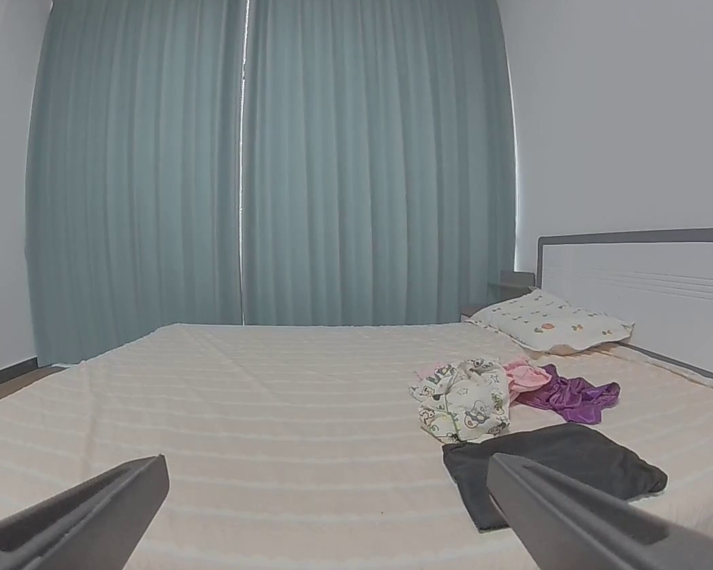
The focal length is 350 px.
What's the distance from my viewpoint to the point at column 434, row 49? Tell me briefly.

Looks like 1.99 metres.

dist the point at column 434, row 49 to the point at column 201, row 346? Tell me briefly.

Looks like 2.18 metres.

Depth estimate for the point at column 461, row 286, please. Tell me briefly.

2.16 metres.

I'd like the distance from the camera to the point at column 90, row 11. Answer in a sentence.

It's roughly 1.71 metres from the lens.

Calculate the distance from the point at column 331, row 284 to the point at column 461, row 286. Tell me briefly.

roughly 0.80 metres

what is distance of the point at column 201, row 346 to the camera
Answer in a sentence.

The depth is 1.28 metres.

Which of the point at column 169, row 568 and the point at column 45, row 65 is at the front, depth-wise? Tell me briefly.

the point at column 169, row 568

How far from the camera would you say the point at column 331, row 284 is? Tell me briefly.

Around 2.07 metres.

